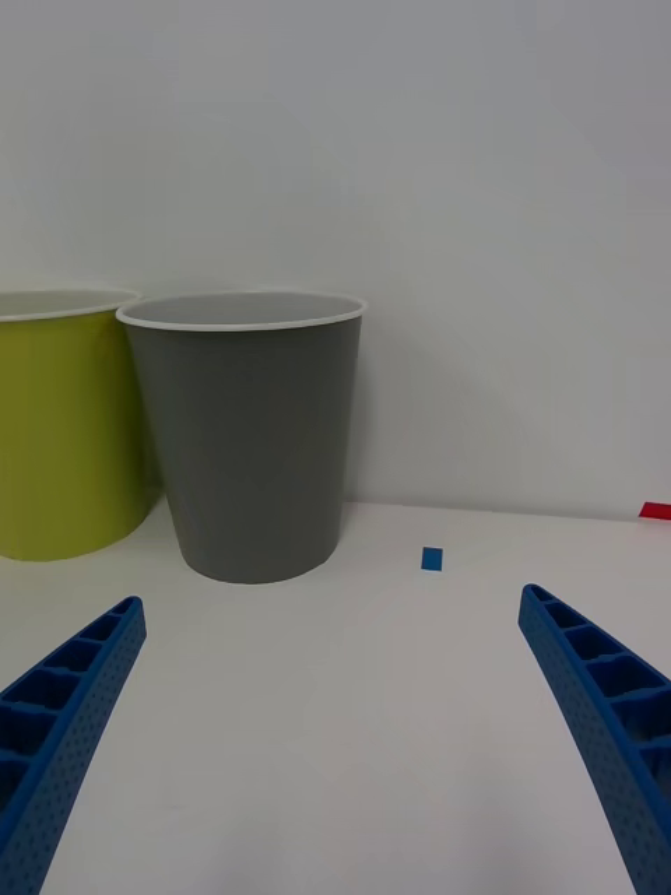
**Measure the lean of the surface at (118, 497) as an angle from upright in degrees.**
3

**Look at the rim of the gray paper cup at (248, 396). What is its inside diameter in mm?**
193

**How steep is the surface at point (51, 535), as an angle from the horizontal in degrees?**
85

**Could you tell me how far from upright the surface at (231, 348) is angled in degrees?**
8

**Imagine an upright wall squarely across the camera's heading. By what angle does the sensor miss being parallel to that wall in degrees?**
22

